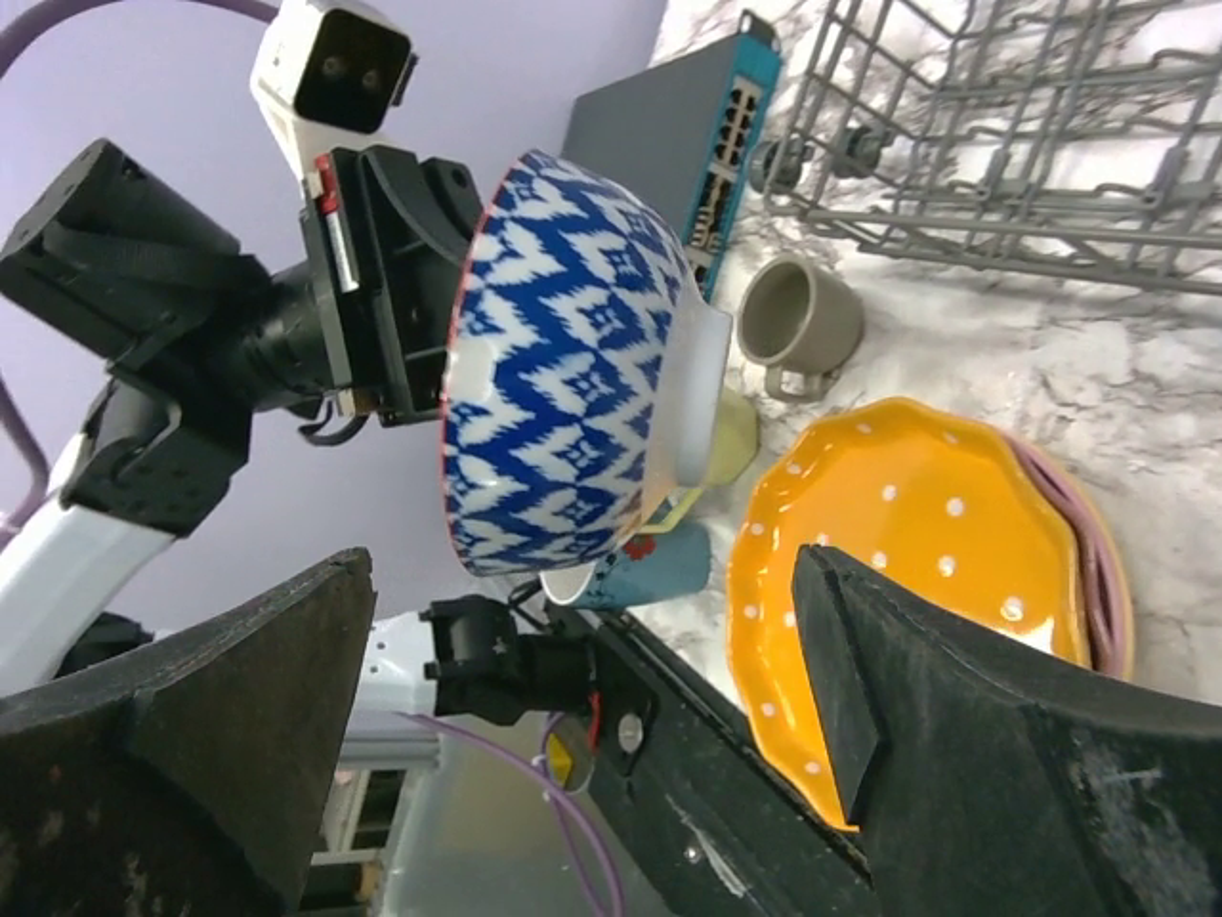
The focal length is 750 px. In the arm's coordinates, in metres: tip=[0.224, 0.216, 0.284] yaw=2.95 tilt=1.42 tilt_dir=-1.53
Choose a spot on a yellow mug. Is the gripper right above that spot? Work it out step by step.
Yellow mug: at (736, 434)
Spot straight below the gripper: (1201, 668)
Gap right in the picture ≈ -0.213 m
Gap up in the picture ≈ 0.182 m
Picture right, in the arm's axes = (cos(yaw), sin(yaw)) = (cos(2.95), sin(2.95)) = (-0.982, 0.190)
Picture up, in the arm's axes = (-sin(yaw), cos(yaw)) = (-0.190, -0.982)
Move = gap right × picture right + gap up × picture up = -0.213 × (-0.982, 0.190) + 0.182 × (-0.190, -0.982) = (0.175, -0.219) m
New position = tip + move = (0.224, 0.216) + (0.175, -0.219) = (0.399, -0.003) m
Distance to move = √(0.175² + (-0.219)²) = 0.280 m
Lined up (within 0.02 m)? 0.280 ≥ 0.02, so no
